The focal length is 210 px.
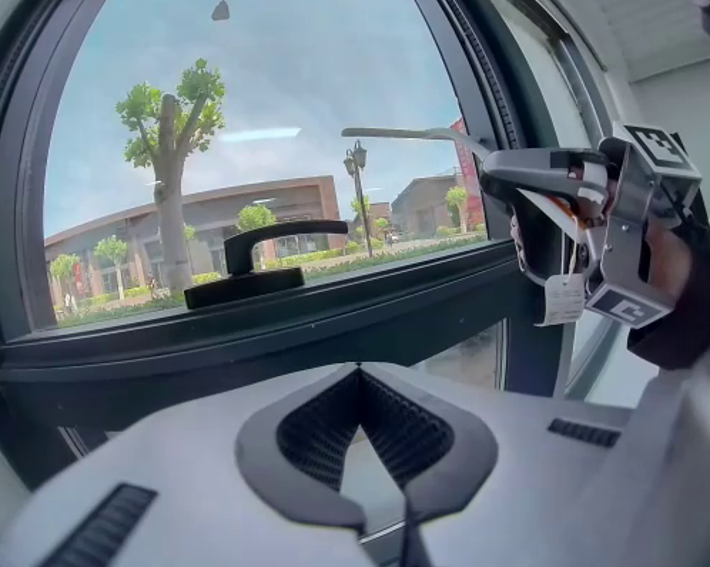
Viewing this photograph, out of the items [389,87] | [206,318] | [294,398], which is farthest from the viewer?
[389,87]

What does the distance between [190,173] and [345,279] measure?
0.722 ft

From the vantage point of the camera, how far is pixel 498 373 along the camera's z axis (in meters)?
0.411

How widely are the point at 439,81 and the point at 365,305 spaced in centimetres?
41.7

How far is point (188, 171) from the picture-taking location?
0.635ft

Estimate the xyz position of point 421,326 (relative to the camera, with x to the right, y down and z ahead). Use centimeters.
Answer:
(6.8, 4.6, 21.7)

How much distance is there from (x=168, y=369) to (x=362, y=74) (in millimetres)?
431

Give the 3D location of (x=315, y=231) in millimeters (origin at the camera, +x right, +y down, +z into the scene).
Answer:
(-38, -50, 203)

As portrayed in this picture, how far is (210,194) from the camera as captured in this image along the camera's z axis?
0.206 meters

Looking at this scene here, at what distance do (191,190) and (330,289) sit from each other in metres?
0.198

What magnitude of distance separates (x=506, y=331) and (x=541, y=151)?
0.362 meters

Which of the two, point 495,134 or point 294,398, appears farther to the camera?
point 495,134

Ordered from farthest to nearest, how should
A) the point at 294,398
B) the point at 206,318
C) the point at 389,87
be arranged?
the point at 389,87, the point at 206,318, the point at 294,398

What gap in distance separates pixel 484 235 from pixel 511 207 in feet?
0.584

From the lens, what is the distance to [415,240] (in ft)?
0.950

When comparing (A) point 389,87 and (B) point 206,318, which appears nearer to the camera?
(B) point 206,318

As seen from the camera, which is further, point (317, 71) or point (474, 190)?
point (474, 190)

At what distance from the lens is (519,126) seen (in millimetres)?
230

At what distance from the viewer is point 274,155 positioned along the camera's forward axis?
0.724 ft

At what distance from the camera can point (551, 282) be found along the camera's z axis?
0.463 feet

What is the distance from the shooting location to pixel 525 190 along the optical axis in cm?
14.8

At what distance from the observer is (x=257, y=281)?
195 millimetres

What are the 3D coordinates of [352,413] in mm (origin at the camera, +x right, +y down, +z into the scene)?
(-1, 66, 102)
